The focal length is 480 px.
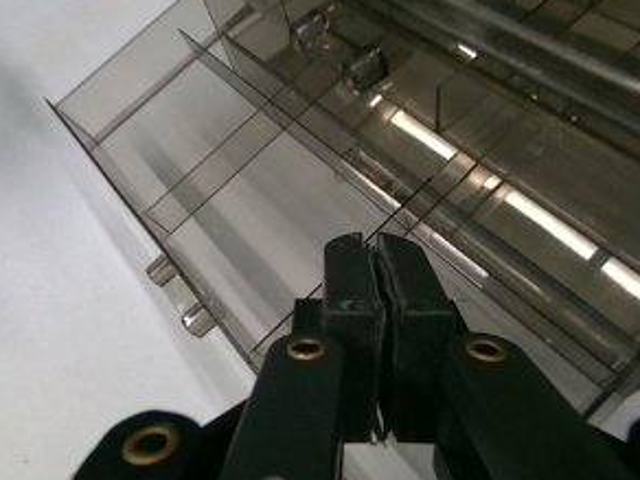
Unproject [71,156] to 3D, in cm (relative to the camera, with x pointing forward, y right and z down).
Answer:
(27.2, -14.3, -4.8)

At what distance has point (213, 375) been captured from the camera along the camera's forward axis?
190mm

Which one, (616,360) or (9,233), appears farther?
(9,233)

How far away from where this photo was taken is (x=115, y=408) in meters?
0.19

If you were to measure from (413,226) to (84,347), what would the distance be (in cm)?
15.2

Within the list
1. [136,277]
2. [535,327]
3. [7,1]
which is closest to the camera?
[535,327]

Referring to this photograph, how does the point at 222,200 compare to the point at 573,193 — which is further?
the point at 222,200

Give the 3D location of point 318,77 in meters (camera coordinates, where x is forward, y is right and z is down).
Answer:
(0.182, 0.000, -0.062)

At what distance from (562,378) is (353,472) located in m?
0.08

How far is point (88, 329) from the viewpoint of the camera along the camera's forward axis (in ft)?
0.70

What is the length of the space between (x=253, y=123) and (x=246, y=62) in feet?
0.10

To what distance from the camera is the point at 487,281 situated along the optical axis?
7.19 inches

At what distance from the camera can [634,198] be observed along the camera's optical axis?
96 millimetres

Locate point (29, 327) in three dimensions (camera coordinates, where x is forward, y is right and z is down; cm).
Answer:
(22.1, -13.5, 4.1)

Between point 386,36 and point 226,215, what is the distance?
0.410ft

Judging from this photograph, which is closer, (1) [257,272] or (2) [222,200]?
(1) [257,272]

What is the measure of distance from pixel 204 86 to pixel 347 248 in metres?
0.21

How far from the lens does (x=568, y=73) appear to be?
0.305ft

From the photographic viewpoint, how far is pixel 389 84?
142 mm

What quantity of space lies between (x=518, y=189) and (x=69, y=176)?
0.24 meters

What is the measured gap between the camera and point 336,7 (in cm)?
13.8

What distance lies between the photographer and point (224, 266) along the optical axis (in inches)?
8.40

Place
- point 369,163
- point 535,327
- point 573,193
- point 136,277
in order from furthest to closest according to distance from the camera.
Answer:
1. point 136,277
2. point 369,163
3. point 535,327
4. point 573,193
